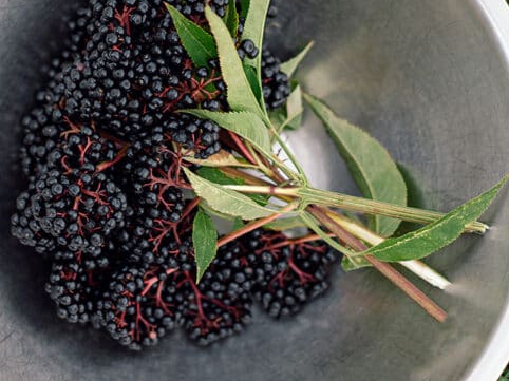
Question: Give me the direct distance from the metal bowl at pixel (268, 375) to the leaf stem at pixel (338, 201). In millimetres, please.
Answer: 110 mm

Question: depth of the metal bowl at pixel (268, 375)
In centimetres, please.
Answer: 56.6 cm

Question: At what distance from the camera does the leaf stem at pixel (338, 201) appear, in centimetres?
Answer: 50.4 cm

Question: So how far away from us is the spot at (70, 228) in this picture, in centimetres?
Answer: 49.8 cm

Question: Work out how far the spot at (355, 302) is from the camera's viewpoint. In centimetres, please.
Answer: 57.3 cm

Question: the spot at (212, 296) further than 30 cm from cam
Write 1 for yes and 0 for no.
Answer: 1

